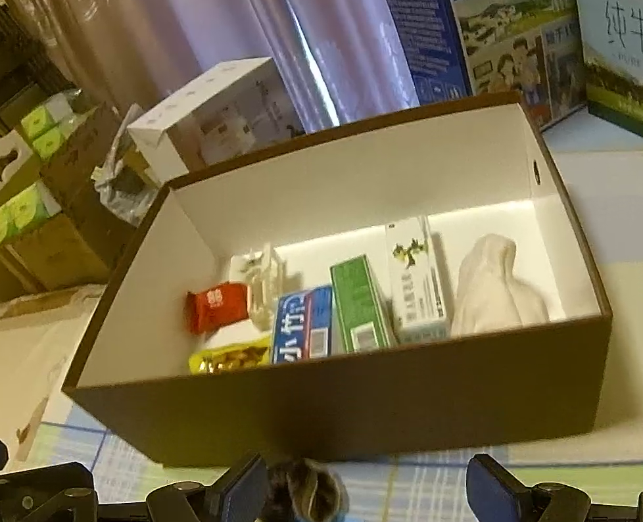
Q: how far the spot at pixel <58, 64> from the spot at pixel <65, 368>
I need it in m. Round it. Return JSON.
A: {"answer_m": 1.34}
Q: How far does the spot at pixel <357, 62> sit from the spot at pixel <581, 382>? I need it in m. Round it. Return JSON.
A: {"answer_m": 1.42}
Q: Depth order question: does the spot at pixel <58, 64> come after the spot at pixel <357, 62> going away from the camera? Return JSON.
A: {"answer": true}
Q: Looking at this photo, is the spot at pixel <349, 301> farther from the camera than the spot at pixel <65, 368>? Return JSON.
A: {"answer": false}
